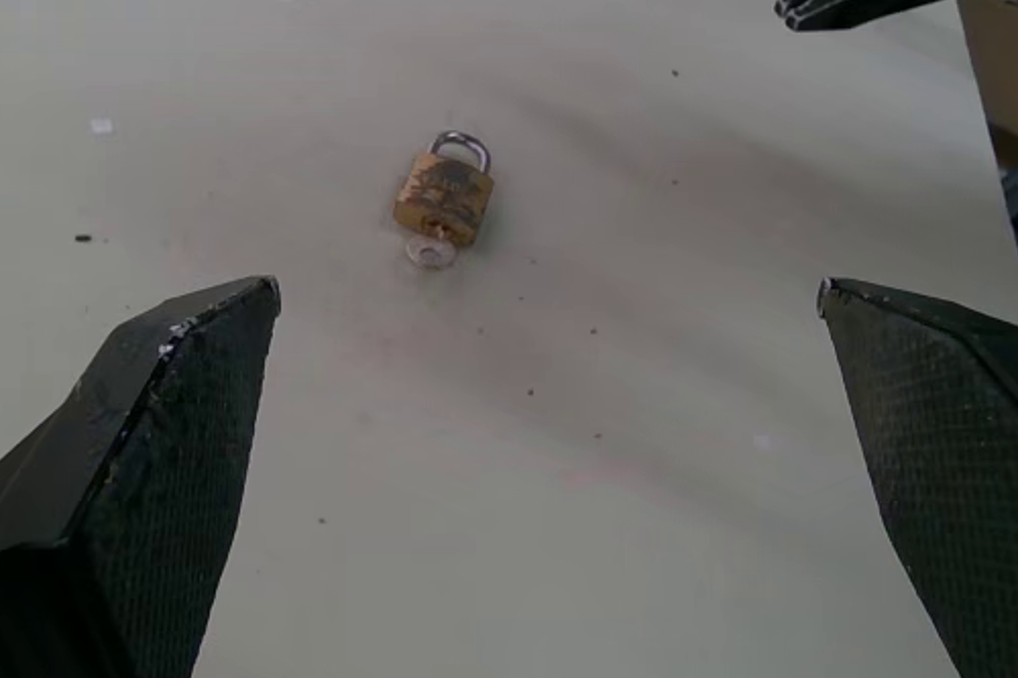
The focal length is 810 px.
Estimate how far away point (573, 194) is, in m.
0.244
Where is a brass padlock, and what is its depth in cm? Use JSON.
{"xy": [446, 190], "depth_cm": 21.8}
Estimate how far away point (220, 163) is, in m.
0.210
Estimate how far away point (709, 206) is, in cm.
26.1
